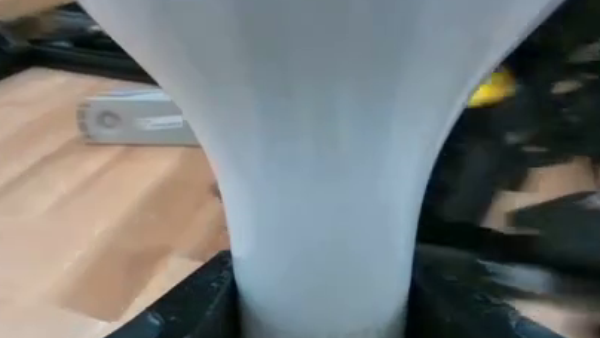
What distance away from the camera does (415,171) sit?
0.07m

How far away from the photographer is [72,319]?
18.7 centimetres

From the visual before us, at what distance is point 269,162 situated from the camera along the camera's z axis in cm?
7.0

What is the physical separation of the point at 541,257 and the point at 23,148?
11.63 inches

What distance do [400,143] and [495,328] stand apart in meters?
0.03

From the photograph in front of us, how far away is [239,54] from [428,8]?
24 millimetres

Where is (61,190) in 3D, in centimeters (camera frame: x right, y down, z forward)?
(-13.6, 1.2, 26.2)

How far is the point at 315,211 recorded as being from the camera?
0.07 m

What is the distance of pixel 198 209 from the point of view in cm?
25.6

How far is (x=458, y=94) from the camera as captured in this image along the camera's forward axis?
0.07 meters

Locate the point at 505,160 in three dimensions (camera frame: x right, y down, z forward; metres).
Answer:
(0.074, -0.003, 0.182)

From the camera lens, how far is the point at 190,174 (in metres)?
0.28

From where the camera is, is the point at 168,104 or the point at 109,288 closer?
the point at 109,288

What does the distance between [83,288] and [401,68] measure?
7.36 inches

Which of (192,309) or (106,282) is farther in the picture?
(106,282)

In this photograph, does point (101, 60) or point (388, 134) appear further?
point (101, 60)

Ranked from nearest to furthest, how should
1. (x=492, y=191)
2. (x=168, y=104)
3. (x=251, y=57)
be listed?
(x=251, y=57) < (x=492, y=191) < (x=168, y=104)

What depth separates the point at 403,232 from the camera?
0.262 ft

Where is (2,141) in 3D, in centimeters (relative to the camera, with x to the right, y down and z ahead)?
(-20.0, -1.9, 30.6)

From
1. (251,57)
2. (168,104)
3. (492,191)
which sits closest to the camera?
(251,57)

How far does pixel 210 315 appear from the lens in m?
0.07

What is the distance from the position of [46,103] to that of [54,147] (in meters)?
0.08
